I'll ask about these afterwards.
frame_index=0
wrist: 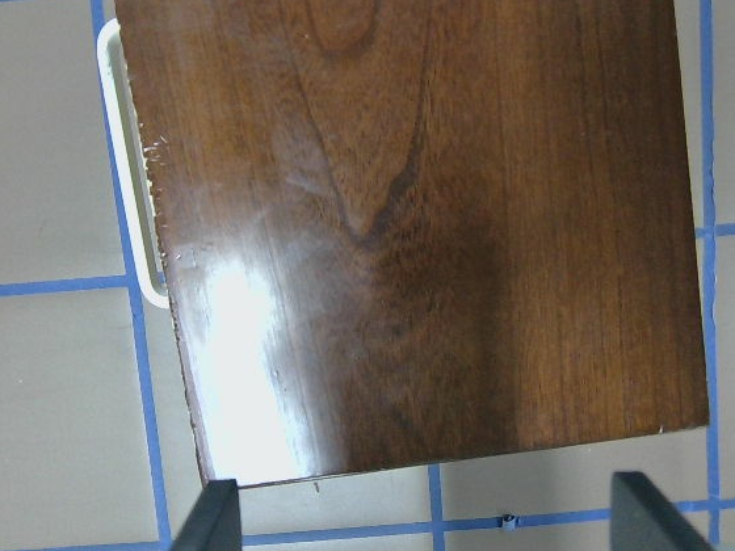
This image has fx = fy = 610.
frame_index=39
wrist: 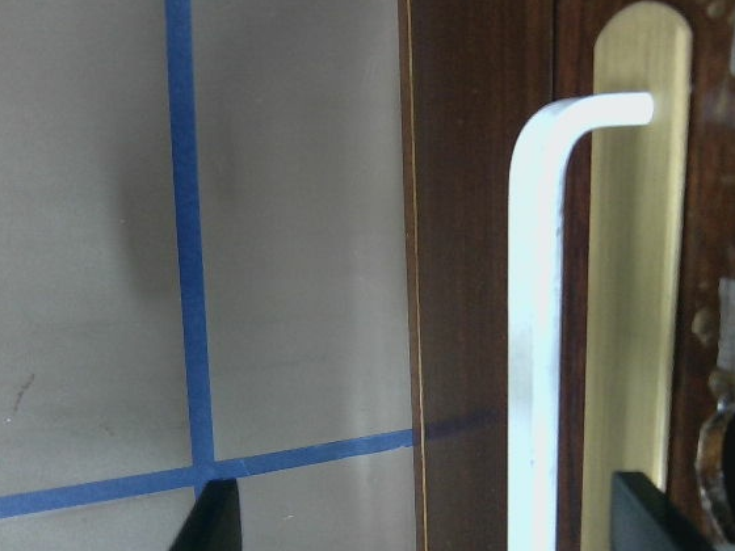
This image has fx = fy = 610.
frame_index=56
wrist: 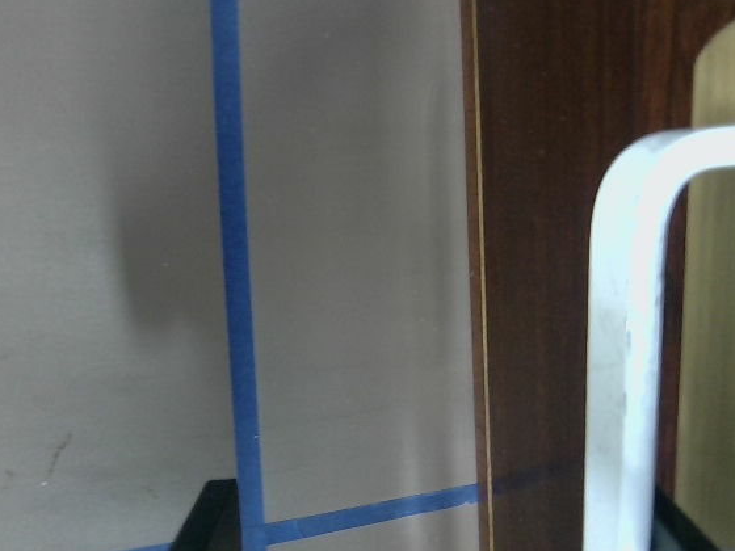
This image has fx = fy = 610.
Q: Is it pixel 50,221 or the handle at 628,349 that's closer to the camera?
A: the handle at 628,349
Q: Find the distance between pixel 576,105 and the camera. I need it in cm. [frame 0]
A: about 28.9 centimeters
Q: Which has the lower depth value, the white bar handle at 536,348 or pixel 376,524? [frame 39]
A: the white bar handle at 536,348
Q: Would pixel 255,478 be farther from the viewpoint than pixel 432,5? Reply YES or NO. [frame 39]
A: YES
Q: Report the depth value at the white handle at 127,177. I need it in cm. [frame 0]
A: about 35.6 centimeters
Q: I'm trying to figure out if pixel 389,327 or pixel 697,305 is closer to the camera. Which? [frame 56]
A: pixel 697,305
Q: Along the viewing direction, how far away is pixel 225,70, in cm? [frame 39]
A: about 26.1 centimeters
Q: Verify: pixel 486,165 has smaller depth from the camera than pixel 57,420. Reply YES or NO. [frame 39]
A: YES
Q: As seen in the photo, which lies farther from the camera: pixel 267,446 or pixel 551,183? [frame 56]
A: pixel 267,446
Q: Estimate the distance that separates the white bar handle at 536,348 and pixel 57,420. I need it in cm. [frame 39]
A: about 21.4 centimeters
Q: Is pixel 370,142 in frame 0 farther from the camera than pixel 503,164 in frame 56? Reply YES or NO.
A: YES
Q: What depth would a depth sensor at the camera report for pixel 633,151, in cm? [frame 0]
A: about 29.1 centimeters
